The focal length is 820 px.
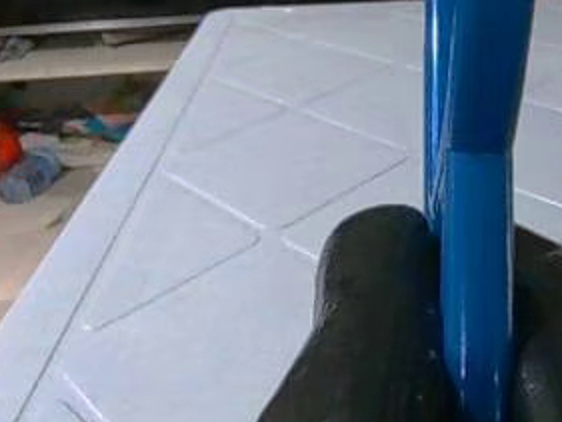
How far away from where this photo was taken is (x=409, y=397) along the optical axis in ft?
0.210

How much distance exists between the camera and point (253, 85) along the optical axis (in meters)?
0.593

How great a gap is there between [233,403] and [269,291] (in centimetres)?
6.9

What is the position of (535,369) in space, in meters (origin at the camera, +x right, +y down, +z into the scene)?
(0.021, 0.013, 0.066)

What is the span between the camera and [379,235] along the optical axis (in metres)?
0.086

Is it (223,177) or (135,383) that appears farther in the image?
(223,177)

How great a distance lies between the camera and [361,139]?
0.480 metres

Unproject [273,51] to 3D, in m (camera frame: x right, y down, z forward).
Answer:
(-0.005, -0.132, 0.680)

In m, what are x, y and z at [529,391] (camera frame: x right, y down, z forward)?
(0.020, 0.015, 0.065)

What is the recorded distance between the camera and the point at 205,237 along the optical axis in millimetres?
381

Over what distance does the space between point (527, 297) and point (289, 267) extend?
276mm

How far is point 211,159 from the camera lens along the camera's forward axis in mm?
468

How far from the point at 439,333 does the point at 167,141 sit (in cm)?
44.0

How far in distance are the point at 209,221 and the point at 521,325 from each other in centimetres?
32.9

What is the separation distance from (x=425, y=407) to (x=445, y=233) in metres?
0.016

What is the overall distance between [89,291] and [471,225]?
294mm

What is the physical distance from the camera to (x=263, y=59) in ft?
2.152

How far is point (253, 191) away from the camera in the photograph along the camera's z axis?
1.387 ft

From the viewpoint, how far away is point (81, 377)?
294 millimetres
